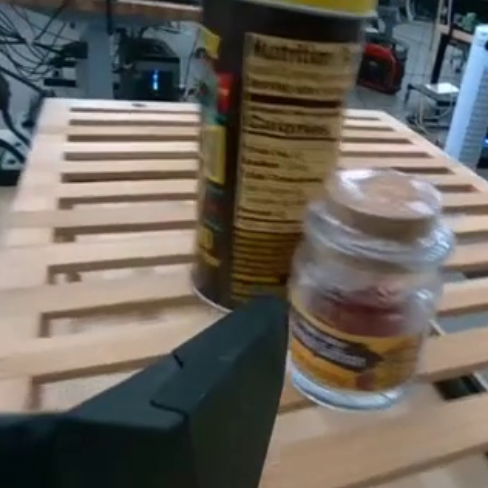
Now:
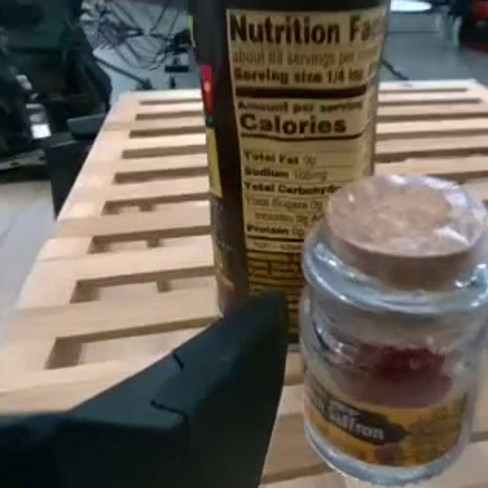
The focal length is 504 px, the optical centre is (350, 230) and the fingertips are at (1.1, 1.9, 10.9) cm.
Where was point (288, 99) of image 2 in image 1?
[286, 106]
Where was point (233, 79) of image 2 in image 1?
[245, 87]
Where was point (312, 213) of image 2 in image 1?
[294, 198]
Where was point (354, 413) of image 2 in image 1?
[340, 344]
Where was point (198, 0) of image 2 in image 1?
[219, 22]
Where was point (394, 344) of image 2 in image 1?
[376, 285]
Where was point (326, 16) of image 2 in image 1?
[321, 45]
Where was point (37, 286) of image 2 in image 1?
[10, 270]
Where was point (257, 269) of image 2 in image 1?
[241, 246]
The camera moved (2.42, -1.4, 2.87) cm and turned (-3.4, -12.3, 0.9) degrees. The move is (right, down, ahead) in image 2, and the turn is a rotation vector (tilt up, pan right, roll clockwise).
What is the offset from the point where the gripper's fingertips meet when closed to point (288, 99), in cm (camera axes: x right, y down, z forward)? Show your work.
Same point in image 1: (286, 106)
Lens distortion: small
Corrected for the turn = (286, 106) rotated by (3.4, 12.3, -0.9) degrees = (392, 75)
Shift in x = 392 - 288 = 104 px
Pixels from centre = 392 - 350 = 42 px
Depth = (focal length * move right - pixels from centre * move ahead) / shift = (504 * 2.42 - 42 * 2.87) / 104 = (1219.68 - 120.54) / 104 = 1099.14 / 104 = 10.6 cm
Right of the camera = (x - centre x) * depth / focal length = (288 - 350) * 10.6 / 504 = -1.3 cm
Down from the camera = (y - centre y) * depth / focal length = (99 - 230) * 10.6 / 504 = -2.8 cm
Offset = (right, down, depth) - fingertips = (-1.3, -2.8, 10.6) - (1.1, 1.9, 10.9) = (-2.4, -4.7, -0.3) cm
Between the fingers? no
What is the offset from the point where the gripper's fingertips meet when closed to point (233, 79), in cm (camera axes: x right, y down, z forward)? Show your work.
Same point in image 1: (245, 87)
Lens distortion: small
Corrected for the turn = (245, 87) rotated by (3.4, 12.3, -0.9) degrees = (351, 58)
Shift in x = 351 - 233 = 118 px
Pixels from centre = 351 - 350 = 1 px
Depth = (focal length * move right - pixels from centre * move ahead) / shift = (504 * 2.42 - 1 * 2.87) / 118 = (1219.68 - 2.87) / 118 = 1216.81 / 118 = 10.3 cm
Right of the camera = (x - centre x) * depth / focal length = (233 - 350) * 10.3 / 504 = -2.4 cm
Down from the camera = (y - centre y) * depth / focal length = (79 - 230) * 10.3 / 504 = -3.1 cm
Offset = (right, down, depth) - fingertips = (-2.4, -3.1, 10.3) - (1.1, 1.9, 10.9) = (-3.5, -5.0, -0.6) cm
Between the fingers? no
